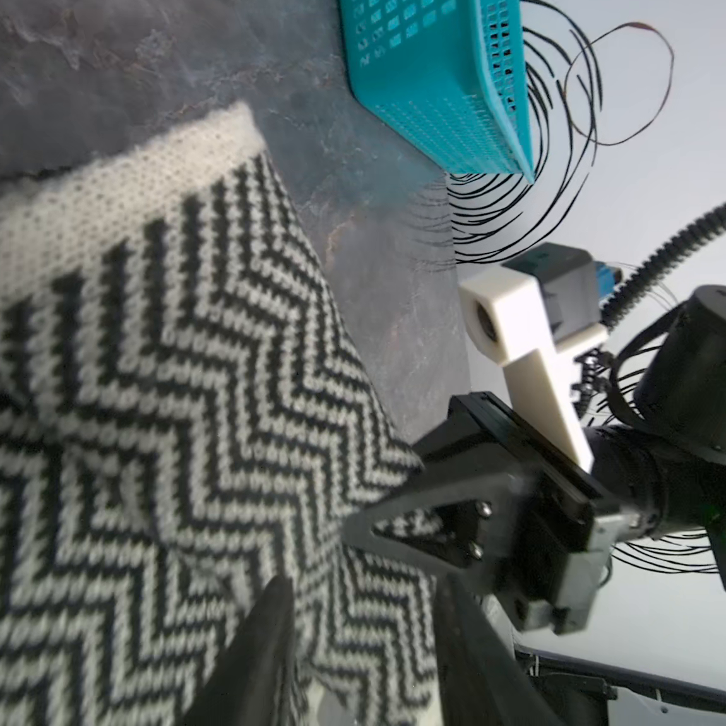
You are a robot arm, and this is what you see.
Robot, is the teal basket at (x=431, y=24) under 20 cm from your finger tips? Nope.
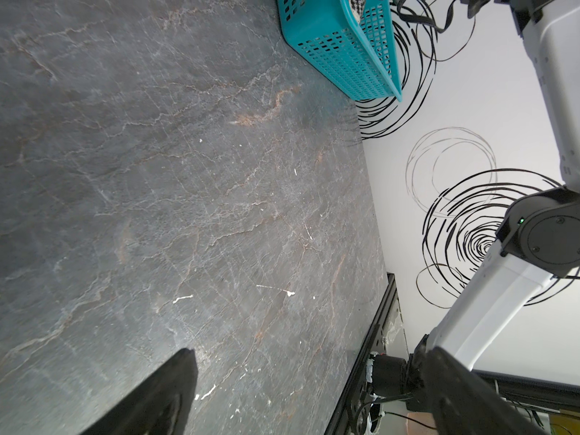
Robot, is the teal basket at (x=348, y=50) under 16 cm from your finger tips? Nope.
